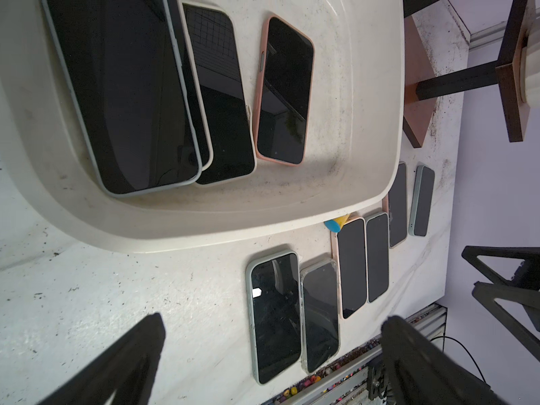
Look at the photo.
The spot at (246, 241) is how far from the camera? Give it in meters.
0.269

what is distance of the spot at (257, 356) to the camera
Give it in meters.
0.280

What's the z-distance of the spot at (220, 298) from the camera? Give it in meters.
0.256

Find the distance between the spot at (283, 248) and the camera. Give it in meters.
0.304

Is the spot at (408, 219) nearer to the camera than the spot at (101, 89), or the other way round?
spot at (101, 89)

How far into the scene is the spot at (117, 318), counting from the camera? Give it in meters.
0.202

